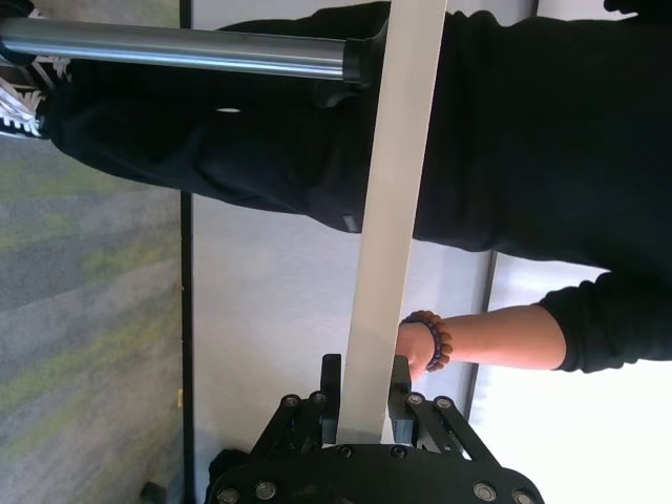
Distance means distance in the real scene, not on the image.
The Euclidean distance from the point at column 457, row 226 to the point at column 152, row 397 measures 3.9 ft.
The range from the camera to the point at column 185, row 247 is 4.6 ft.
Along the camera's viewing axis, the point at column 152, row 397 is 4.4 ft out.
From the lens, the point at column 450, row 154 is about 1.9 ft away.
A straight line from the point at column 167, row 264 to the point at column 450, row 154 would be 3.5 ft long.
